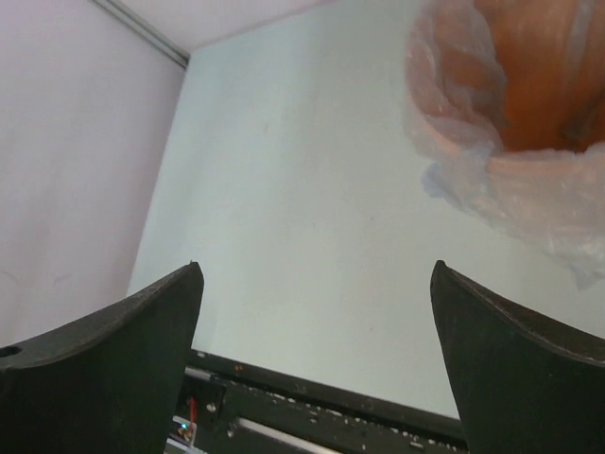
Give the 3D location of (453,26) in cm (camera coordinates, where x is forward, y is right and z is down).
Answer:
(34.9, 13.2, -17.5)

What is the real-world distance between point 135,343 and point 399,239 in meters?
0.514

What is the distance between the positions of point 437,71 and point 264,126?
20.12 inches

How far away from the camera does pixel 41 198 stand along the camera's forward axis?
831 mm

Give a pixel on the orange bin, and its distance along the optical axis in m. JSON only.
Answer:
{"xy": [567, 76], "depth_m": 0.409}

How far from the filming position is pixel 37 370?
2.50 inches

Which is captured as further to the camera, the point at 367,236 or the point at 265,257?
the point at 265,257

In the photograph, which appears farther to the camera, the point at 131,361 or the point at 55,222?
the point at 55,222

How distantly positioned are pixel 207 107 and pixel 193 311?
872mm

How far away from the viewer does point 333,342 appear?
59.5cm

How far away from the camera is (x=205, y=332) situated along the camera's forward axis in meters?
0.745

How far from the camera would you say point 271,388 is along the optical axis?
636 millimetres

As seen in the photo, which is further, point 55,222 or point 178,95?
point 178,95

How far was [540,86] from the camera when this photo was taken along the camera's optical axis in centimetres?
41.8

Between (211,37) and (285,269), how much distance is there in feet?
2.134

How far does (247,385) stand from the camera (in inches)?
26.08

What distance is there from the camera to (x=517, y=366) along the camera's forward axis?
0.271ft

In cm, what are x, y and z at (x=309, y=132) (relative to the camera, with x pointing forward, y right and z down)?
(73.5, 1.3, -16.9)

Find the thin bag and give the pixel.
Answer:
(530, 195)

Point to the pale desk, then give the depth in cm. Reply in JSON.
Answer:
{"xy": [293, 170], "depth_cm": 73.2}
